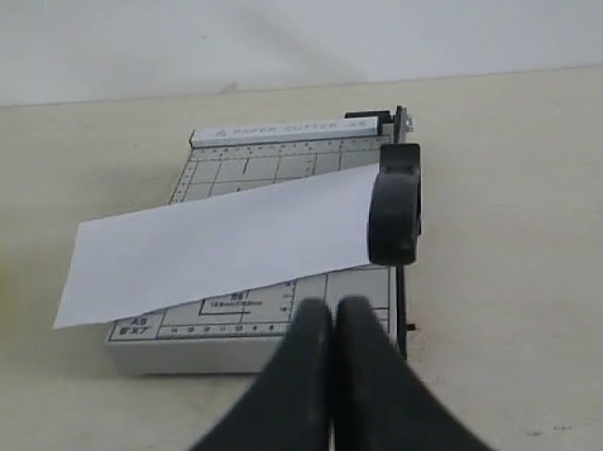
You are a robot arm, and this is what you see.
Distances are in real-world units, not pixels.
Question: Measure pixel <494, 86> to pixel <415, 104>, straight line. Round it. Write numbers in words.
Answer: eight centimetres

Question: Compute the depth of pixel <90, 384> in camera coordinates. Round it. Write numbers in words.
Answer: forty-two centimetres

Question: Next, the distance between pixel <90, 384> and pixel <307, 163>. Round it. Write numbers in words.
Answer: twenty-two centimetres

